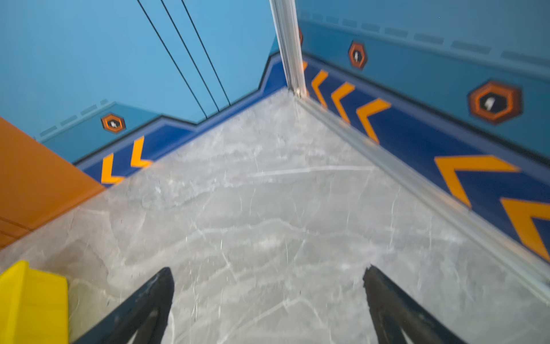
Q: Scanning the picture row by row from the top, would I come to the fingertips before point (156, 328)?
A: yes
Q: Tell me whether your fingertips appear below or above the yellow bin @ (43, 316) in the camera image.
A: above
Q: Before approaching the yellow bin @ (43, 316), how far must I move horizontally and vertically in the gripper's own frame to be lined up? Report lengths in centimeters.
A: left: 32 centimeters / down: 21 centimeters
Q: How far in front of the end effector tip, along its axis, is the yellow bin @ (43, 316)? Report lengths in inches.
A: 4 inches
